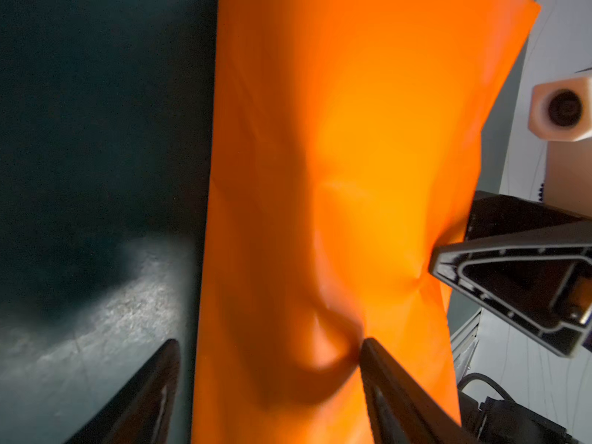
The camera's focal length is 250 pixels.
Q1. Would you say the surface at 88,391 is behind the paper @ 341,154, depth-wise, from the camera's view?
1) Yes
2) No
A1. 1

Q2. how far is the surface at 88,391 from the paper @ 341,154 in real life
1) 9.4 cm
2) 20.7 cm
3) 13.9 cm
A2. 3

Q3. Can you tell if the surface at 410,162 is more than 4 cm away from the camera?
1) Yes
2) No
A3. 1

